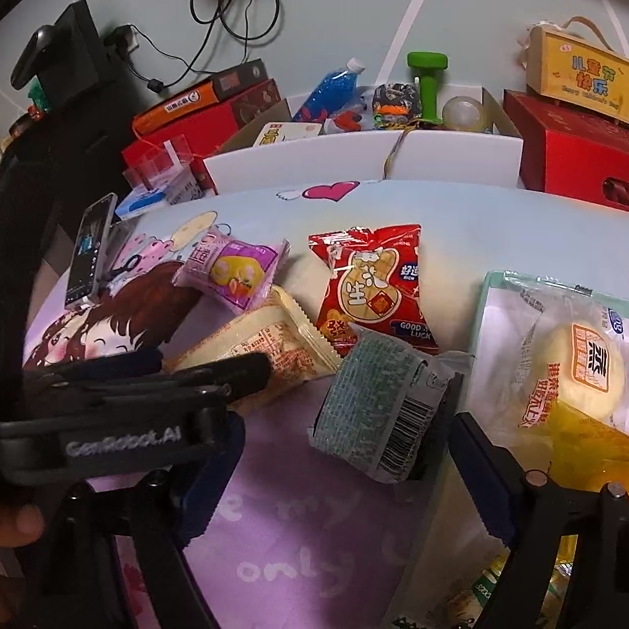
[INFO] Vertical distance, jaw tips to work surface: 32 millimetres
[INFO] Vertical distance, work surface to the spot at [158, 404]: 98 millimetres
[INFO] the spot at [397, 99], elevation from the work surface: 20 millimetres
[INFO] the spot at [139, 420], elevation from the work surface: 100 millimetres
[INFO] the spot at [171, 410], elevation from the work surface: 95 millimetres
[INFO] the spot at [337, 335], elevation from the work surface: 17 millimetres
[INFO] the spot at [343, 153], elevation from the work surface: 16 millimetres
